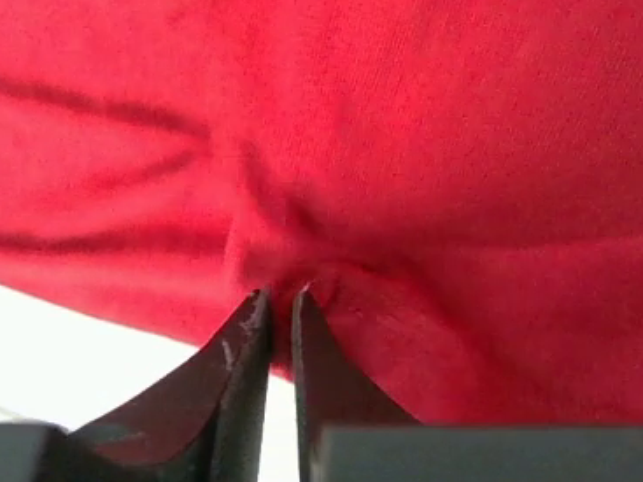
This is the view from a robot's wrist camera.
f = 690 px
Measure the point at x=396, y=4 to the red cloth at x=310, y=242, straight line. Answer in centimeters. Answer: 6.9 centimeters
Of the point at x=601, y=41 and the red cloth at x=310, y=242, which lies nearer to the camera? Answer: the point at x=601, y=41
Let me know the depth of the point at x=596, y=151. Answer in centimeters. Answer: 14.7 centimeters
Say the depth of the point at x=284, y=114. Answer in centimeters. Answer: 16.9 centimeters
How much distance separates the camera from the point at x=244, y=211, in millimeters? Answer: 190 millimeters
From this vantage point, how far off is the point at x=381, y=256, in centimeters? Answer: 18.5 centimeters
